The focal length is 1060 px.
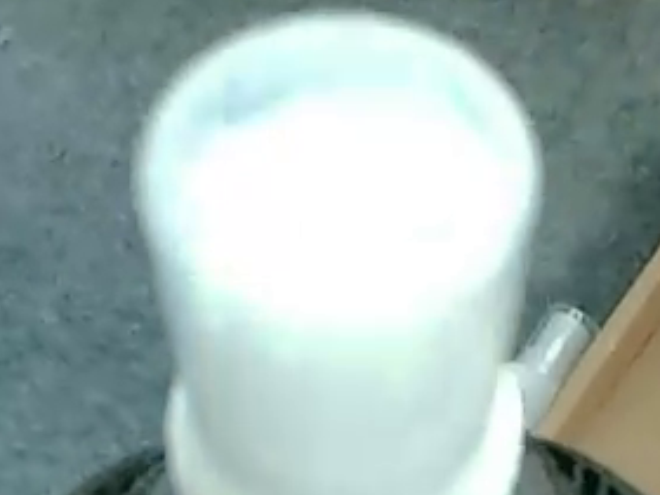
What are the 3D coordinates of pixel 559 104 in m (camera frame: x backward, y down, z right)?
(-0.359, -0.049, 0.078)

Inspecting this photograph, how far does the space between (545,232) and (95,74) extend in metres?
0.173

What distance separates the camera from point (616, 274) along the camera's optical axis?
0.327 metres

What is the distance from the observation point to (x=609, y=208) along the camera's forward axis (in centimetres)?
33.8

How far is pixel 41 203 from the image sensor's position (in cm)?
37.1

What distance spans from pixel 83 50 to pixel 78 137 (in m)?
0.039

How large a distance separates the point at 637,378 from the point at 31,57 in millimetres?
246

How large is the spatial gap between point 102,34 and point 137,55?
18mm

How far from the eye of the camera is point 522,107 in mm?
361

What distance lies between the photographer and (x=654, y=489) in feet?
0.962

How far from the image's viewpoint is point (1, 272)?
36.0 centimetres

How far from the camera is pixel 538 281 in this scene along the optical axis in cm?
33.0

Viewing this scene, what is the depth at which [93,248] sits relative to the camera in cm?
36.0

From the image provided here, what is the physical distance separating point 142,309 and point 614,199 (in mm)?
156

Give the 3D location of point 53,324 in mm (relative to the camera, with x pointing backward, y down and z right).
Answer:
(-348, 25, -89)

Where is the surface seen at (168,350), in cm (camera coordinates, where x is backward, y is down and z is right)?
(-33.8, 3.2, -5.1)

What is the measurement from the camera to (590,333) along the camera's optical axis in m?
0.305
